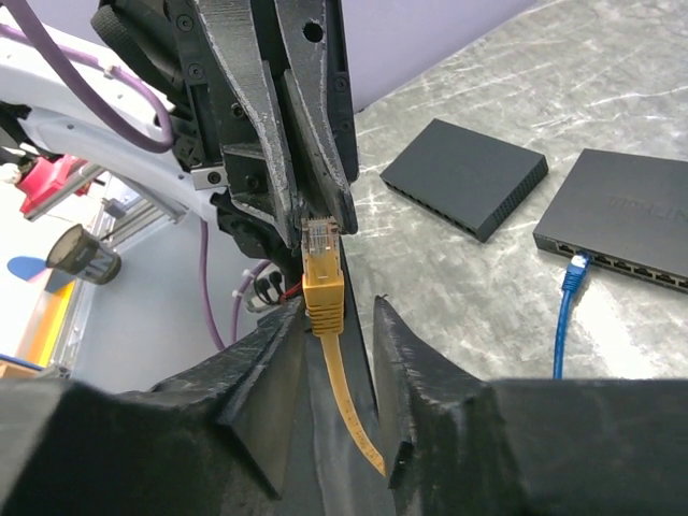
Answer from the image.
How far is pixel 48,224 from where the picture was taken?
Along the camera's viewing axis, pixel 48,224 is 210.4 centimetres out.
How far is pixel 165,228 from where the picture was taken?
Along the camera's viewing axis, pixel 165,228 is 77.0 centimetres out.
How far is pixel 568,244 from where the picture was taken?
Along the camera's viewing axis, pixel 568,244 is 34.7 centimetres out.
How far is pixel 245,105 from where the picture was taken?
Along the camera's viewing axis, pixel 245,105 is 13.9 centimetres out.
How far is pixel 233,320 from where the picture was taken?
Along the camera's viewing axis, pixel 233,320 is 52.5 centimetres out.
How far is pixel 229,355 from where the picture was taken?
Along the camera's viewing axis, pixel 229,355 is 9.3 centimetres out.
